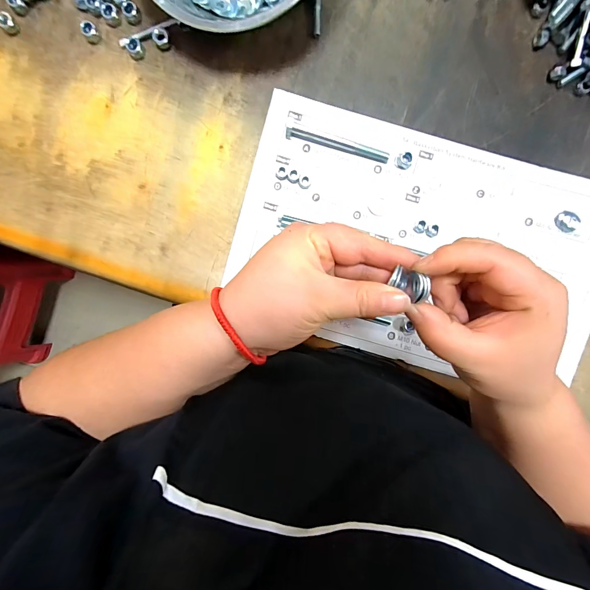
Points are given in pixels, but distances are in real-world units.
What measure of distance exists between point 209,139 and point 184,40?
0.10 metres

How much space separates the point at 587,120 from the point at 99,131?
1.721 ft

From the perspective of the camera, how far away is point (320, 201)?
0.33 metres

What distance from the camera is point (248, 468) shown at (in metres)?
0.17

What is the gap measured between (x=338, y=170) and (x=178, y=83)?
0.630 feet

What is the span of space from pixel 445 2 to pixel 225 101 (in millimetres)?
250

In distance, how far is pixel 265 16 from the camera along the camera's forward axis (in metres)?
0.27

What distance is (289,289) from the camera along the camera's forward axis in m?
0.18

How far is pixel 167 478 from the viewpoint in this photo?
0.15m

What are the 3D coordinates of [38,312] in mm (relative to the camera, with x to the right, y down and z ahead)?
(-802, 56, 970)

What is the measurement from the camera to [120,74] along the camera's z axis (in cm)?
32.6

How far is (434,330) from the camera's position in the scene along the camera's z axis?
0.18m

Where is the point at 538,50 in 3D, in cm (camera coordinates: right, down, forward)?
(25.4, -25.5, 32.4)

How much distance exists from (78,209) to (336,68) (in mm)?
318

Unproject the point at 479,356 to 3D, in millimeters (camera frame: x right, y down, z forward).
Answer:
(107, 36, 181)

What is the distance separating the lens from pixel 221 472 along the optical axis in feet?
0.54

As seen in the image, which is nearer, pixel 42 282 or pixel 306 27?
pixel 306 27

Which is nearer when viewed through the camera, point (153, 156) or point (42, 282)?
point (153, 156)

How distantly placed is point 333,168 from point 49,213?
0.31 m

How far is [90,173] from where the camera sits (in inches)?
13.18
